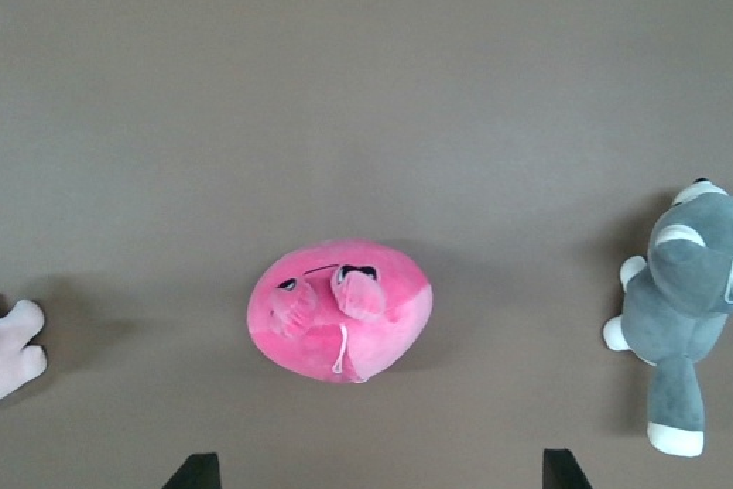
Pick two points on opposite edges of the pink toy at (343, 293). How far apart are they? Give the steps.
Actual span ~ 14.5 cm
Edges: (314, 377), (363, 240)
Span in the image = sqrt((363 - 314)**2 + (377 - 240)**2) = 145 px
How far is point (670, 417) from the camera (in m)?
0.543
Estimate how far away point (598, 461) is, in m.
0.660
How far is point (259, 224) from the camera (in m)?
0.642
